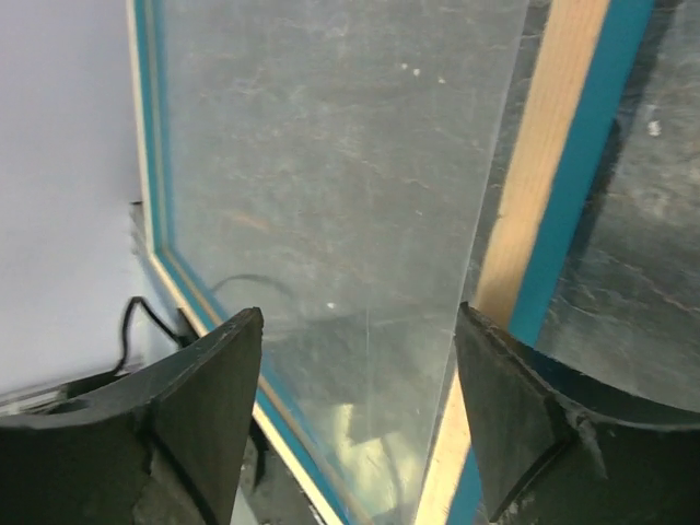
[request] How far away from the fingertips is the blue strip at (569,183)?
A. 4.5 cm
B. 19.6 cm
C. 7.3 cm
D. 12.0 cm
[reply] C
